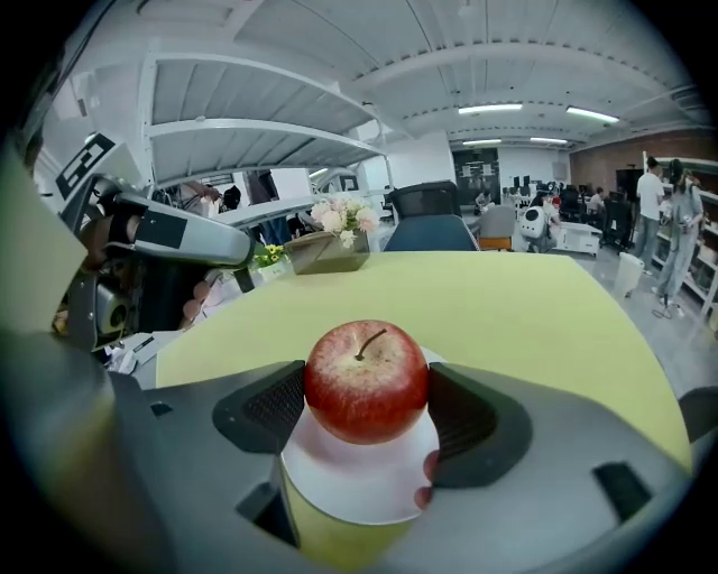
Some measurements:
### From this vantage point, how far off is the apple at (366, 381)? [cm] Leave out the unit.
7.1

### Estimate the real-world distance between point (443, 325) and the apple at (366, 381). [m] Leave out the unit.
0.162

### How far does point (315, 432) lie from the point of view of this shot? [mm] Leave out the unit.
104

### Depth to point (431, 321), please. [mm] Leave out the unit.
210

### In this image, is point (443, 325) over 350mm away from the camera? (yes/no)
No.

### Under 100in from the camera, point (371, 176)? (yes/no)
No.

